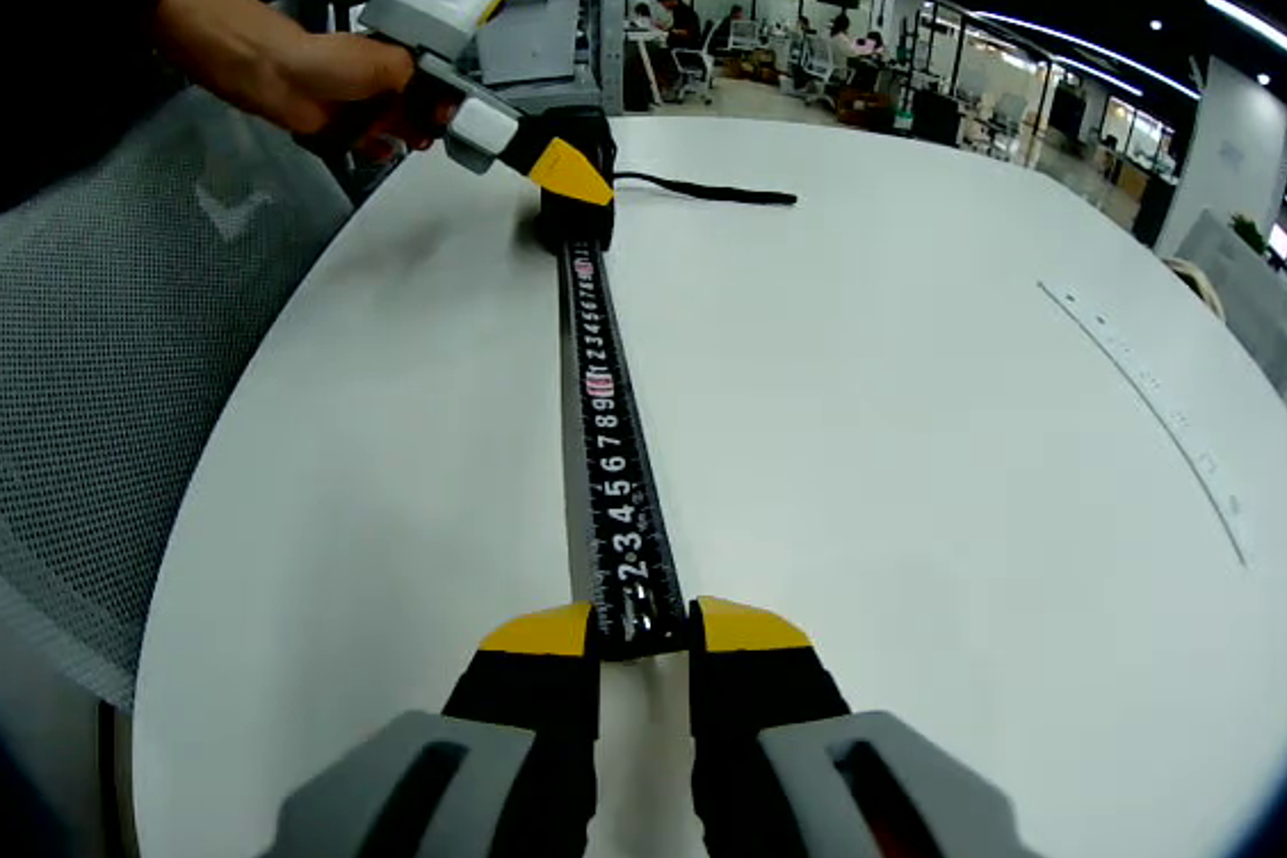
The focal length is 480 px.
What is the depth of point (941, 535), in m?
0.149
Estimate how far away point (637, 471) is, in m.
0.156
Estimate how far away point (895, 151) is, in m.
0.559
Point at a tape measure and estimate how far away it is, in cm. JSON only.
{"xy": [637, 599], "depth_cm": 11.7}
